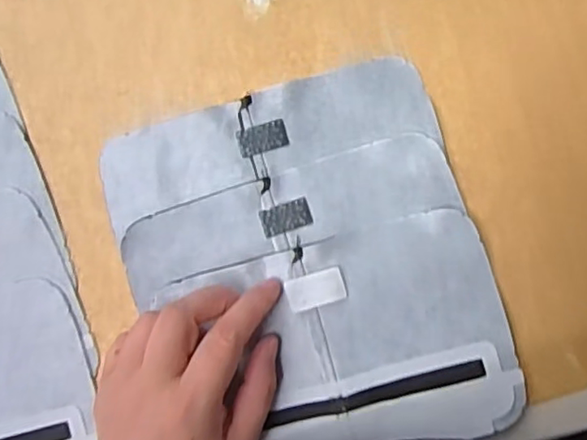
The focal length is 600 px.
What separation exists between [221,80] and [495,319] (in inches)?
8.25

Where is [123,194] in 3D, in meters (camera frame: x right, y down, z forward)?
(-0.100, -0.016, 0.350)

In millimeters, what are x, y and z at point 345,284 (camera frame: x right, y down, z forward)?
(30, 36, 343)

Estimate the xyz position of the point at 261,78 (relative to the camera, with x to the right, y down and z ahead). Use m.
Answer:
(-0.019, -0.084, 0.343)

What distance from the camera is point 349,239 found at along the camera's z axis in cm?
34.3

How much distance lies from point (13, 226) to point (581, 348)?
335 millimetres

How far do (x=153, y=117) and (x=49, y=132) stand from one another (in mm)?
63

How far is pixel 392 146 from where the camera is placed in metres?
0.338

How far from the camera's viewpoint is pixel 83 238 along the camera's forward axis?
0.357 meters

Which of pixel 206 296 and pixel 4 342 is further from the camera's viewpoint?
pixel 4 342

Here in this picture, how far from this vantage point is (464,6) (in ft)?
1.092

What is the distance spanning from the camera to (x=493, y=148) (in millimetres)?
340

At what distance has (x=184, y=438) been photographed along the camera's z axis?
30.3 cm

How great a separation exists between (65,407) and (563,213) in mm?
311

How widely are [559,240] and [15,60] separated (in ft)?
1.098

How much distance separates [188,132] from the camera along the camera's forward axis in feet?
1.138

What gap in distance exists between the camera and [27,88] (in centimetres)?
34.9

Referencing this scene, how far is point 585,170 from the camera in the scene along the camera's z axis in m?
0.337

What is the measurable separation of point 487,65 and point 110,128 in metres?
0.224
